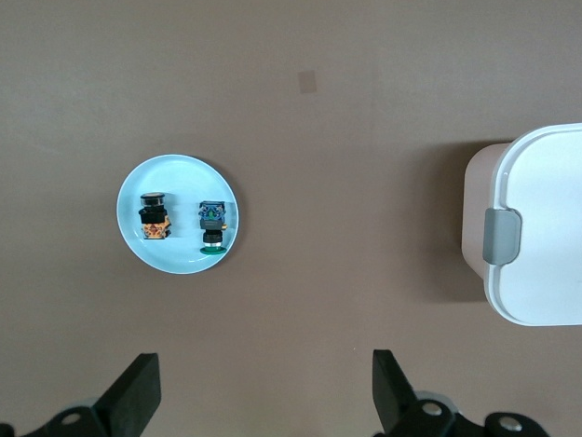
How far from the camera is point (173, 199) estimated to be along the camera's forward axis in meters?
0.555

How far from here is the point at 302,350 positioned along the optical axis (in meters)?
0.609

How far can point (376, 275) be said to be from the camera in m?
0.578

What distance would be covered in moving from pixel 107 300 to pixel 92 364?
12.8 cm

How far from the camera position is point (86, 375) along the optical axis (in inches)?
24.59

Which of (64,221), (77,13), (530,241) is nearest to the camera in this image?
(530,241)

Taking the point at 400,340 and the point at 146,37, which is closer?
the point at 146,37

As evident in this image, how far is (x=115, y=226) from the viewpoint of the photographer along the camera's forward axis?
56.8 centimetres

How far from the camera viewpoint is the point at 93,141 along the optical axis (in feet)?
1.770

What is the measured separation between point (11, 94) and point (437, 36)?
61.8 centimetres

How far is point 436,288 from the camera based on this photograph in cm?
58.1

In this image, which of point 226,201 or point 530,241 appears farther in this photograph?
point 226,201

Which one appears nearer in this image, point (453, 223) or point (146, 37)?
point (146, 37)

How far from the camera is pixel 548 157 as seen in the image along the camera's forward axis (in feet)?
1.263

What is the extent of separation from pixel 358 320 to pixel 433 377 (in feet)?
0.572

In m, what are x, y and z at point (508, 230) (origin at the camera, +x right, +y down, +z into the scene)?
(0.245, 0.014, 0.402)

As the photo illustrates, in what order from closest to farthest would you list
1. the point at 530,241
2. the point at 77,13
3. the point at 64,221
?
1. the point at 530,241
2. the point at 77,13
3. the point at 64,221

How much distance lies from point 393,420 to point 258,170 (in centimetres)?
45.8

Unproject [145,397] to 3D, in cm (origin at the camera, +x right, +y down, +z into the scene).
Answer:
(-5.5, 6.8, 13.5)

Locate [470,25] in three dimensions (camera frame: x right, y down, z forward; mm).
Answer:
(249, -267, 499)

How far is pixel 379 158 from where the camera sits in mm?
539

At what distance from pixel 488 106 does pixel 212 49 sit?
0.404 meters

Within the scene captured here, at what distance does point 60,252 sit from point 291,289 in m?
0.377
